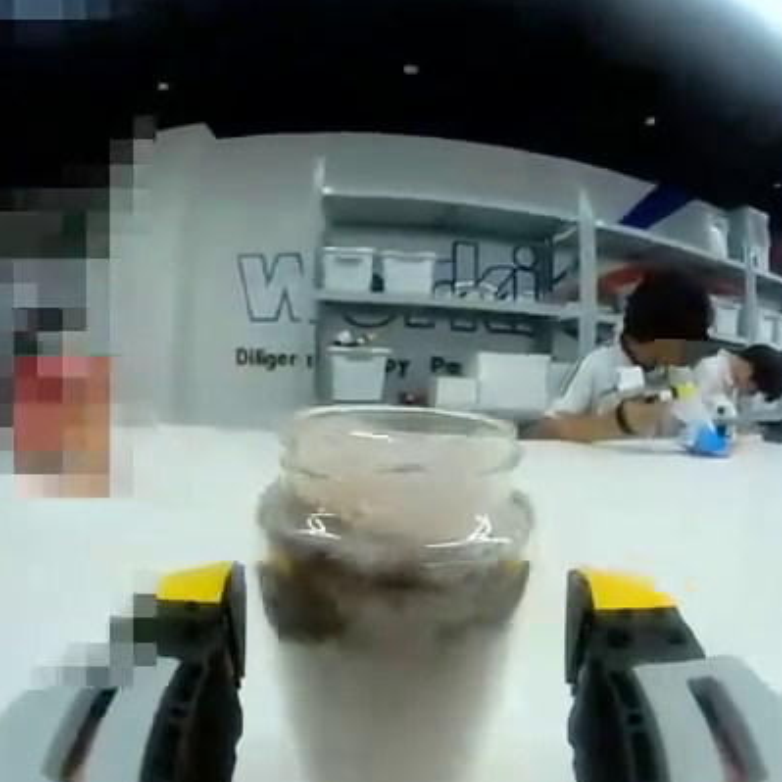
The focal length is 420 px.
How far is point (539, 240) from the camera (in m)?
2.65
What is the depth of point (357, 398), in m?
2.12
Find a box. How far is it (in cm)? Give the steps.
Pixel: (345, 263)
Edge pixels: (322, 269), (373, 269)
Span in pixels = 373 − 322 = 51 px
Actual span ≈ 26.5 cm
Depth = focal length × actual span / span in pixels = 420 × 26.5 / 51 = 218.2 cm
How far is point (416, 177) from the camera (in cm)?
265.2
